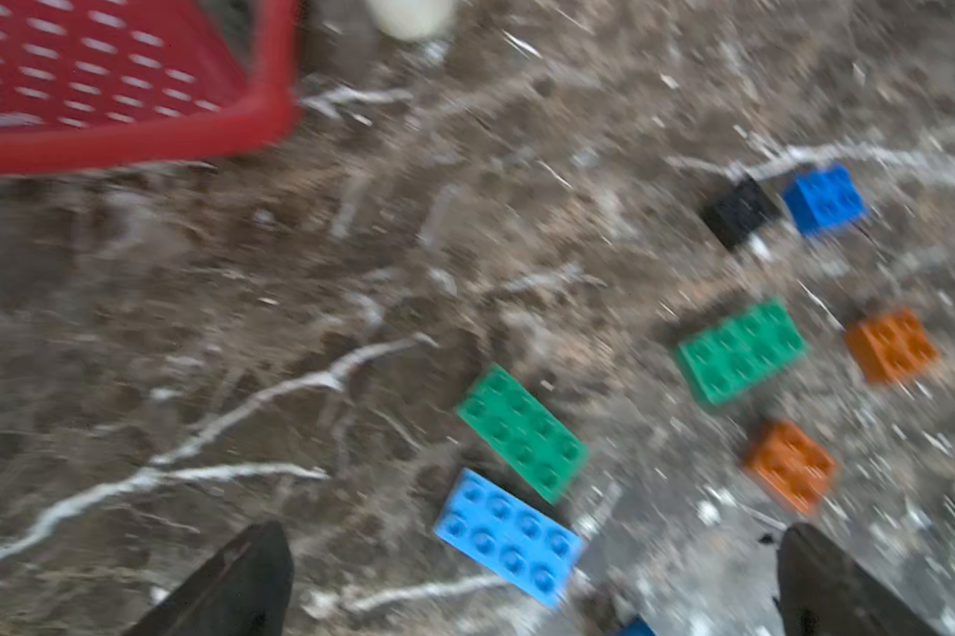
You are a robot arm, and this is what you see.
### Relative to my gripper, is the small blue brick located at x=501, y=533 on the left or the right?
left

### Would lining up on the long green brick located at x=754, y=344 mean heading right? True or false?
true

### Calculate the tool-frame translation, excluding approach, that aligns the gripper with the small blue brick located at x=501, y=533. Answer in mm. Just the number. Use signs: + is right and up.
(-12, -128)

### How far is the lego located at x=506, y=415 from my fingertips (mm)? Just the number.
164

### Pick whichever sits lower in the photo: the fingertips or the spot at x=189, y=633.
the spot at x=189, y=633

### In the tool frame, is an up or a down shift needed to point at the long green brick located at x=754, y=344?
down

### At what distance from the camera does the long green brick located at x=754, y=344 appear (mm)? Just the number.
274

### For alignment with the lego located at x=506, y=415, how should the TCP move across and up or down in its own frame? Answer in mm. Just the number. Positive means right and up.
(-11, -91)

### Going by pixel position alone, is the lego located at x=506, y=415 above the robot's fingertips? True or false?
true

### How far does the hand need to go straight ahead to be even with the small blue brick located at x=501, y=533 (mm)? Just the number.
99

